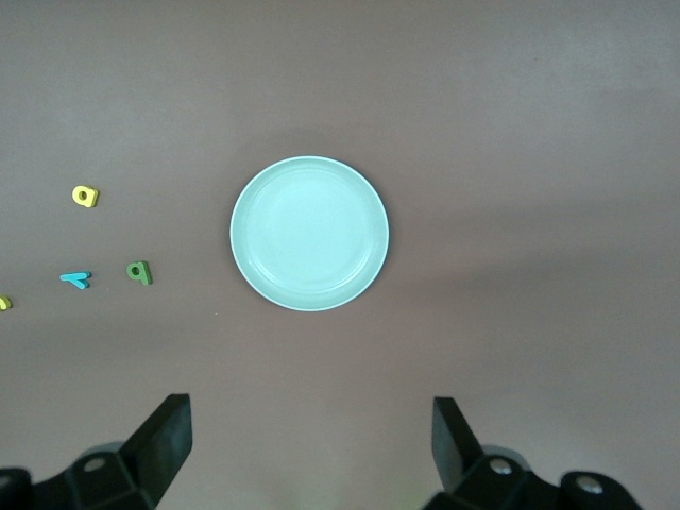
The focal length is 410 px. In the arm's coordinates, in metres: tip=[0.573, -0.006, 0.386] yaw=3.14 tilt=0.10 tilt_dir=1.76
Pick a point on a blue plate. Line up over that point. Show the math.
Blue plate: at (310, 231)
Where the gripper would land: (325, 238)
Gap right in the picture ~ -0.019 m
Gap up in the picture ~ 0.011 m
Picture right, in the arm's axes = (cos(yaw), sin(yaw)) = (cos(3.14), sin(3.14)) = (-1.000, 0.002)
Picture up, in the arm's axes = (-sin(yaw), cos(yaw)) = (-0.002, -1.000)
Move = gap right * picture right + gap up * picture up = -0.019 * (-1.000, 0.002) + 0.011 * (-0.002, -1.000) = (0.019, -0.011) m
Goal = tip + move = (0.573, -0.006) + (0.019, -0.011) = (0.592, -0.017) m
Distance to move = sqrt(0.019**2 + (-0.011)**2) = 0.022 m
Already lined up (within 0.02 m)? 0.022 >= 0.02, so no
